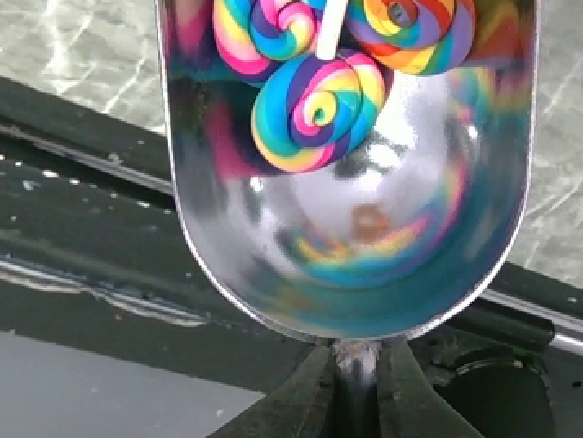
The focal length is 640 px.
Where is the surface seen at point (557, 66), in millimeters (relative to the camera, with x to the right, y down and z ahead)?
(109, -63, 255)

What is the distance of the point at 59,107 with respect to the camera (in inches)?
11.39

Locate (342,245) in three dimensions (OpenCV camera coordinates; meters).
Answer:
(0.010, 0.005, 0.129)

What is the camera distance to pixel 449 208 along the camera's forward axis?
0.410ft

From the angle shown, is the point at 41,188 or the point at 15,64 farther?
the point at 41,188

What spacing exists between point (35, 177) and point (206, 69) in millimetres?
202

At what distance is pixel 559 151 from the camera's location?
0.918 ft

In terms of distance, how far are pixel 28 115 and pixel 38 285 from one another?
0.309 feet

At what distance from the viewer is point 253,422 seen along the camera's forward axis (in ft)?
0.301

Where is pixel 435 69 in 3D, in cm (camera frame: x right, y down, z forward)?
(2.8, -2.9, 12.6)

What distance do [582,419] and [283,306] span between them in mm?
346

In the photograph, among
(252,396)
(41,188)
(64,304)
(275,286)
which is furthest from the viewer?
(252,396)

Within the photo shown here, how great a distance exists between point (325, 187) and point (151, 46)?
16.0 cm

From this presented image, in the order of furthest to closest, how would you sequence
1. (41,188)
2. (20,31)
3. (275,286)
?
1. (41,188)
2. (20,31)
3. (275,286)

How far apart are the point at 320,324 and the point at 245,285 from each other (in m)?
0.016

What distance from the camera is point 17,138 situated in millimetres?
302

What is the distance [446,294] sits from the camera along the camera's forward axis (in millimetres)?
119

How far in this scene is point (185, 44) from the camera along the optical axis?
5.08 inches

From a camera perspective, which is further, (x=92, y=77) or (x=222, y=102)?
(x=92, y=77)

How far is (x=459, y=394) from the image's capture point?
0.343 m

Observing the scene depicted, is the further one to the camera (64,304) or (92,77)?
(64,304)

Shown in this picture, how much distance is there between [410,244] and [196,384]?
297mm

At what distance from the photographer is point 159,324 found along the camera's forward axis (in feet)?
1.182
